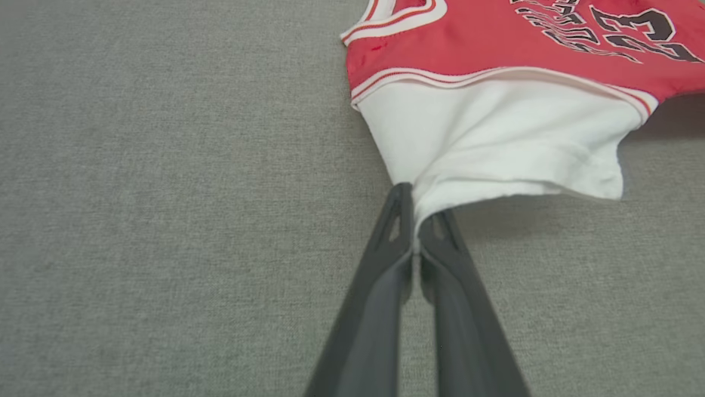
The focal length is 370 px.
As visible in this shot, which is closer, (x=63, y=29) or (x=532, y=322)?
(x=532, y=322)

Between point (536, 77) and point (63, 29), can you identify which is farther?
point (63, 29)

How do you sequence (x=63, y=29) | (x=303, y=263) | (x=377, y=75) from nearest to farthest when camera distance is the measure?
(x=303, y=263) → (x=377, y=75) → (x=63, y=29)

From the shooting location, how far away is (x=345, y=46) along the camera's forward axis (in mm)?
264

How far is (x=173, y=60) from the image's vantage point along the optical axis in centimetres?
25.5

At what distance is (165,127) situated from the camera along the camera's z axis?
22.5 cm

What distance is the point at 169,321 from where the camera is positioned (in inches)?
6.86

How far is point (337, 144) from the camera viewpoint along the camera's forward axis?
0.718 ft

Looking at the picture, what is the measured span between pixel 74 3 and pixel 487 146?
34.4cm

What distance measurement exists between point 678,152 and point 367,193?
21.6 centimetres

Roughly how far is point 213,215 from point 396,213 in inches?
5.14

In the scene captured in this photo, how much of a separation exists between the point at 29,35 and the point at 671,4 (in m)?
0.53

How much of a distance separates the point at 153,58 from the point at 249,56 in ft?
0.21

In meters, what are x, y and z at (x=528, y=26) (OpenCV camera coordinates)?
(0.131, -0.129, 0.252)

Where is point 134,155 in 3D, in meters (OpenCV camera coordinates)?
(-0.119, -0.024, 0.216)

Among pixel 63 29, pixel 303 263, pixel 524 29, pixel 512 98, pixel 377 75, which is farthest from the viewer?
pixel 63 29

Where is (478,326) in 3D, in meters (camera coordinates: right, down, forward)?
(0.022, 0.022, 0.063)

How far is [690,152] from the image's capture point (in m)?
0.22

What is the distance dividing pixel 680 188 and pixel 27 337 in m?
0.35

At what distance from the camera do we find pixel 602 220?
0.20 metres

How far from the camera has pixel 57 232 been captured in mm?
194

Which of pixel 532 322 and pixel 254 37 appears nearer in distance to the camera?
pixel 532 322

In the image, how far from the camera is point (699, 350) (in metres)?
0.17
